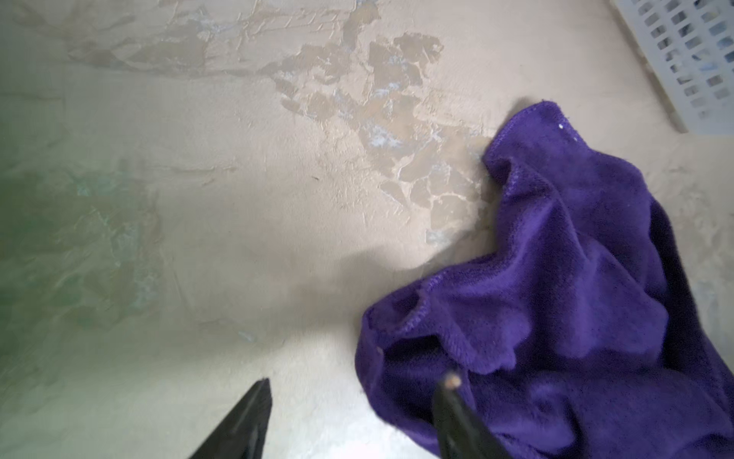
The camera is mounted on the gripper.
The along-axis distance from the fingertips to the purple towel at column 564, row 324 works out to 4 centimeters.
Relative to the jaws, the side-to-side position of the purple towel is 12 centimeters to the right.
